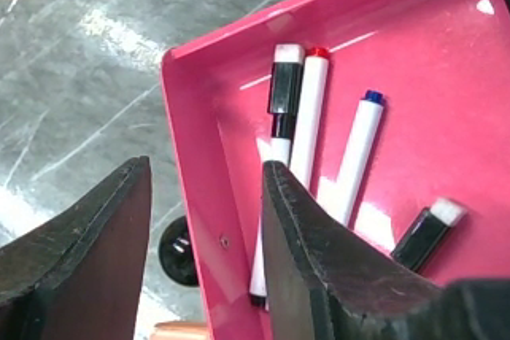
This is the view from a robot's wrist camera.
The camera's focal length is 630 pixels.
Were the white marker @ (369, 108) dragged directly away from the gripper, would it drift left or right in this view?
right

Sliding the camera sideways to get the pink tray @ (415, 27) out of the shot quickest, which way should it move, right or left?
left

